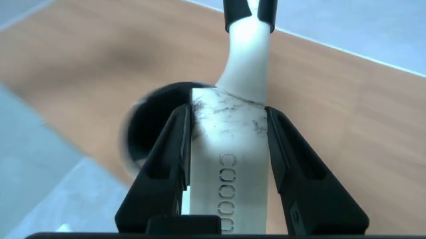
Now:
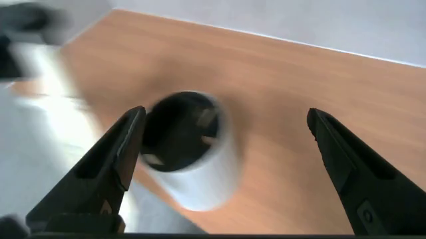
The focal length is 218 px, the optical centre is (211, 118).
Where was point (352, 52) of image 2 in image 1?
[361, 56]
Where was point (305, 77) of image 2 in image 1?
[311, 77]
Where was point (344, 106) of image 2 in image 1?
[350, 113]
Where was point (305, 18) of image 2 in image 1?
[319, 13]
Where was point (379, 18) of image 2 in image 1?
[398, 22]
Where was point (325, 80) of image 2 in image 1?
[331, 83]
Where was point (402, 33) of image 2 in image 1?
[419, 41]
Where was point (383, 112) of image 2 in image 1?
[389, 123]
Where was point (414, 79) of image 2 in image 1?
[421, 92]
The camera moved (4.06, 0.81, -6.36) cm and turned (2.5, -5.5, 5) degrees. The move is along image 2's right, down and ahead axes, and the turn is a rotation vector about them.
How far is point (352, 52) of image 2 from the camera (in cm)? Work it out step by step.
In image 1: (361, 56)
Lens distortion: small
With the camera's turn undone = (361, 56) rotated by (-2.5, 5.5, -5) degrees = (386, 48)
Disparity in x = 386 - 352 = 34 px
Pixels from centre = 386 - 211 = 175 px
Depth = (focal length · move right - pixels from centre · move ahead) / disparity = (218 · 4.06 - 175 · (-6.36)) / 34 = (885.08 - (-1113)) / 34 = 1998.08 / 34 = 58.8 cm
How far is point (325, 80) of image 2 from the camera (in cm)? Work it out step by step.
In image 1: (331, 83)
Lens distortion: small
With the camera's turn undone = (331, 83) rotated by (-2.5, 5.5, -5) degrees = (355, 79)
Disparity in x = 355 - 325 = 30 px
Pixels from centre = 355 - 211 = 144 px
Depth = (focal length · move right - pixels from centre · move ahead) / disparity = (218 · 4.06 - 144 · (-6.36)) / 30 = (885.08 - (-915.84)) / 30 = 1800.92 / 30 = 60.0 cm
